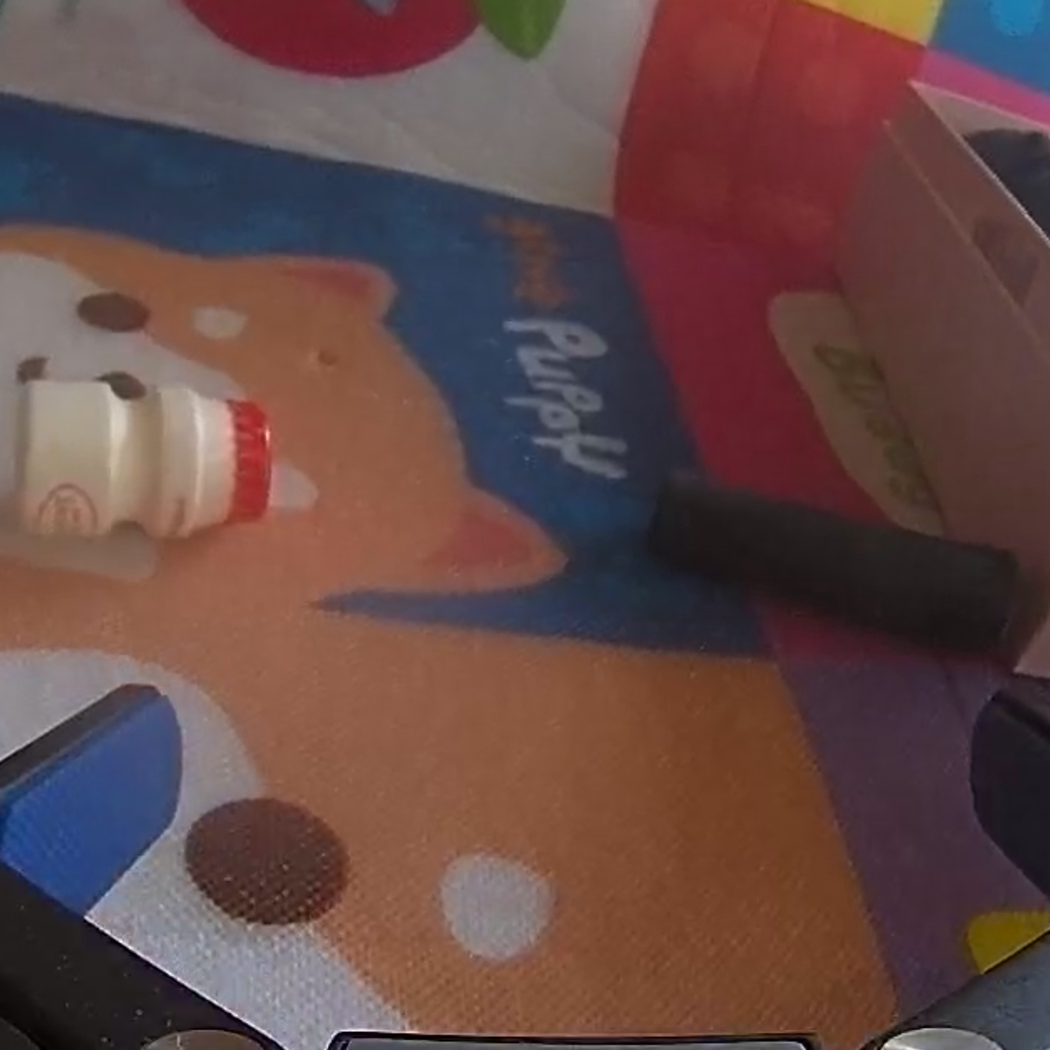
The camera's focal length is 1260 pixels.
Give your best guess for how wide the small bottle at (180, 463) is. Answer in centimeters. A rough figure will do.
about 2 centimeters
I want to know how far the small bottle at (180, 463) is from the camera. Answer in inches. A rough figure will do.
about 8 inches
